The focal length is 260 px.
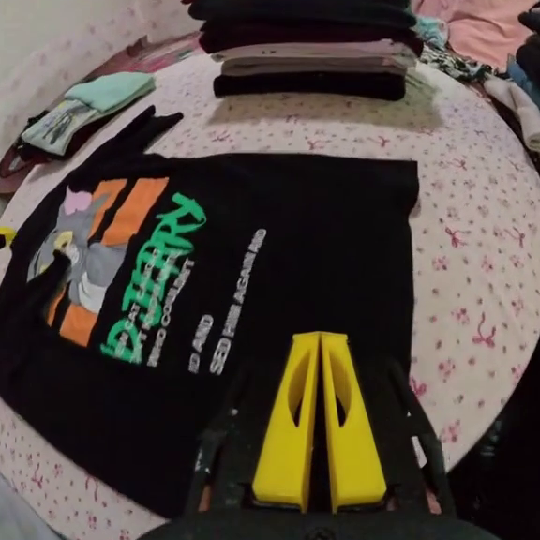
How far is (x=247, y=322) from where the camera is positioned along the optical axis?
213mm

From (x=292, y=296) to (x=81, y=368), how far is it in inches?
8.98

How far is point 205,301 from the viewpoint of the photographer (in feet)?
0.762

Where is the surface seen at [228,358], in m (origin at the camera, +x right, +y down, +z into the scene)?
(-0.035, 0.069, 0.201)

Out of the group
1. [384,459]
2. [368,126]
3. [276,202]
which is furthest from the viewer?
[368,126]

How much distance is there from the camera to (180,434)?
0.170 meters

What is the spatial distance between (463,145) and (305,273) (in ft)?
1.077

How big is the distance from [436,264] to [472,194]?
0.131 m

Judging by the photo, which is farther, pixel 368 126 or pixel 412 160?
pixel 368 126

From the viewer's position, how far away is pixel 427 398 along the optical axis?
0.512 ft

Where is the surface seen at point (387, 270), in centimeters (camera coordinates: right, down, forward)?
(10.1, -0.3, 21.3)

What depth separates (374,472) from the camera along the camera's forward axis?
48 mm

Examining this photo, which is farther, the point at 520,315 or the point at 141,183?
the point at 141,183

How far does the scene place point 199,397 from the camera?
0.184 m

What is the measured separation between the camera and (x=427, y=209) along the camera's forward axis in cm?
25.0

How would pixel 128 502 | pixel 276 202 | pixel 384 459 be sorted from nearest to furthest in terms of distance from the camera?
pixel 384 459, pixel 128 502, pixel 276 202

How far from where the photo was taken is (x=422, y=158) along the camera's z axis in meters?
0.296

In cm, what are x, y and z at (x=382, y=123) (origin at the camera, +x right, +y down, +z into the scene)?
(15.6, -23.0, 35.0)

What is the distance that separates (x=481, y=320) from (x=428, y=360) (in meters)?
0.068

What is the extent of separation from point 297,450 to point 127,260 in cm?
29.2

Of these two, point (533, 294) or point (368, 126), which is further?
point (368, 126)

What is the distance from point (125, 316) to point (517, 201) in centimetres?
48.4

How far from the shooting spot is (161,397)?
0.612 ft
